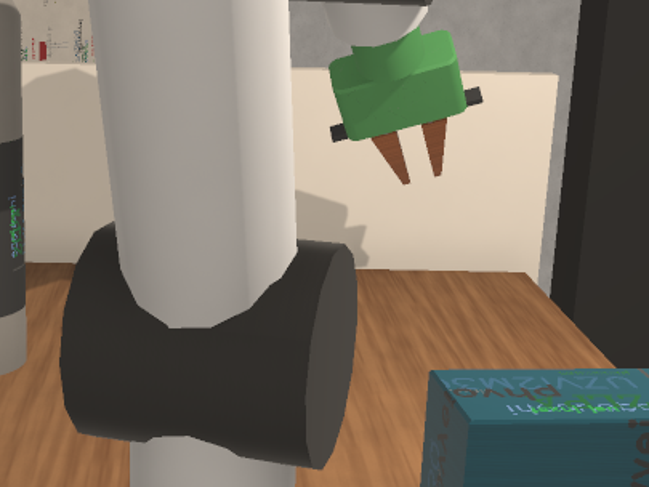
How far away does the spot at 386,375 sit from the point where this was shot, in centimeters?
89.5
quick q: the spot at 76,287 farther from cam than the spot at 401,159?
No
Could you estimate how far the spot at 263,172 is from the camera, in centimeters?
47.7
